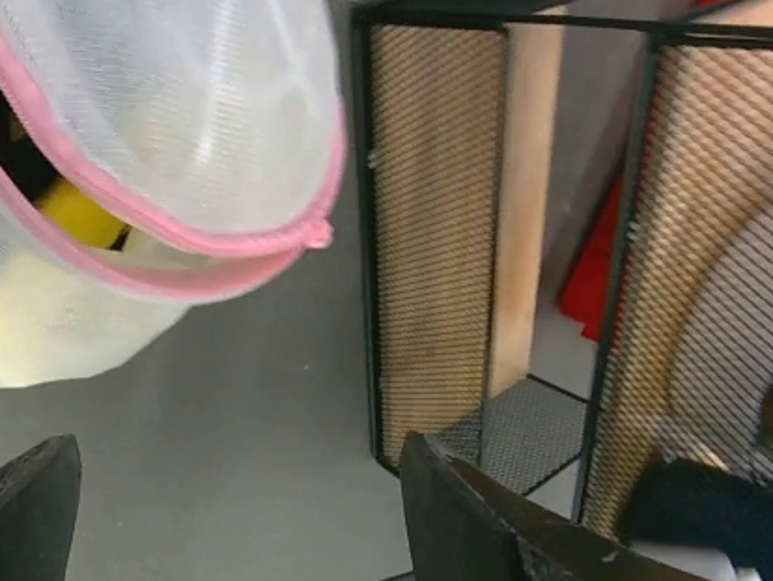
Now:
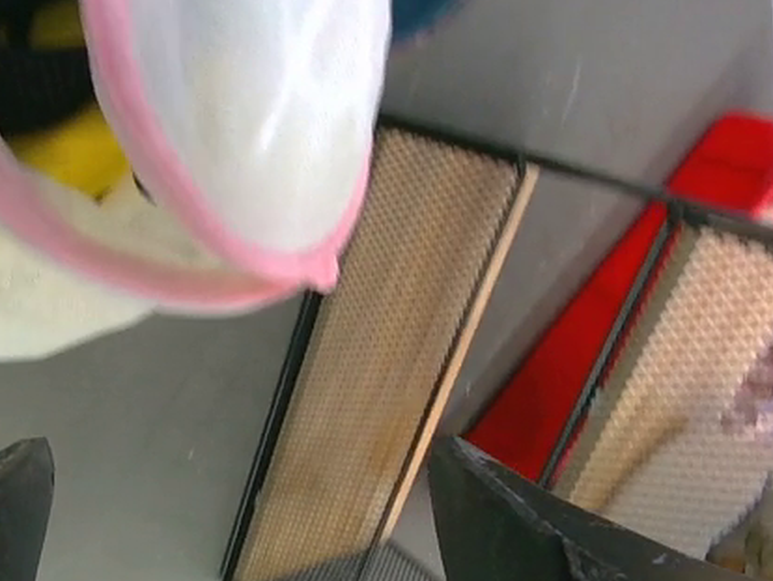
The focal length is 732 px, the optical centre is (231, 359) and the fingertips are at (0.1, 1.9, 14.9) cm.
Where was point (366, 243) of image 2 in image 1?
[397, 131]
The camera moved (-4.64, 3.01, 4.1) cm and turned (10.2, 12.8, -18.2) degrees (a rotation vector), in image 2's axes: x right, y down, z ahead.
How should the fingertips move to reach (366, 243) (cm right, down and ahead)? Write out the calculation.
Same point in image 1: (397, 131)
Lens distortion: small
With the camera's turn undone = (397, 131) rotated by (-10.2, -12.8, 18.2) degrees = (269, 305)
Disparity in x = 269 − 366 = -97 px
Pixels from centre = 269 − 231 = 38 px
Depth = (focal length × move right − pixels from centre × move ahead) / disparity = (732 × (-4.64) − 38 × 4.1) / (-97) = (-3396.48 − 155.8) / (-97) = -3552.28 / (-97) = 36.6 cm
Right of the camera = (x − centre x) × depth / focal length = (366 − 231) × 36.6 / 732 = 6.8 cm
Down from the camera = (y − centre y) × depth / focal length = (243 − 359) × 36.6 / 732 = -5.8 cm
Offset = (right, down, depth) − fingertips = (6.8, -5.8, 36.6) − (0.1, 1.9, 14.9) = (6.7, -7.7, 21.7) cm
Is that point where the fingertips would close? no
